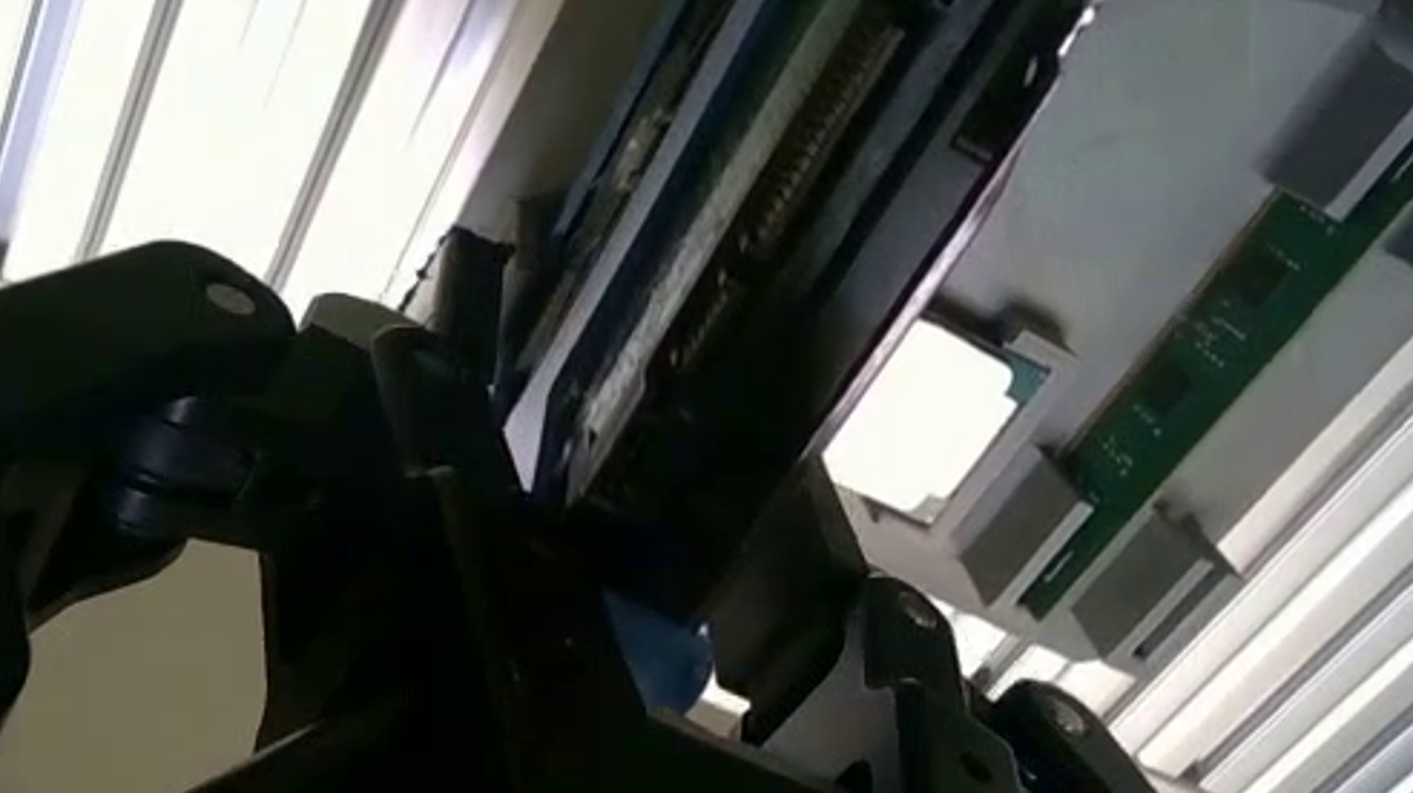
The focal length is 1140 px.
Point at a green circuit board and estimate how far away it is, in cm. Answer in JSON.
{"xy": [1302, 251], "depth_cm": 23.0}
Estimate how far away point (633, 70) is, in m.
0.22
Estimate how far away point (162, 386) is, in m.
0.09
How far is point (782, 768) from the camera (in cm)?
9.3
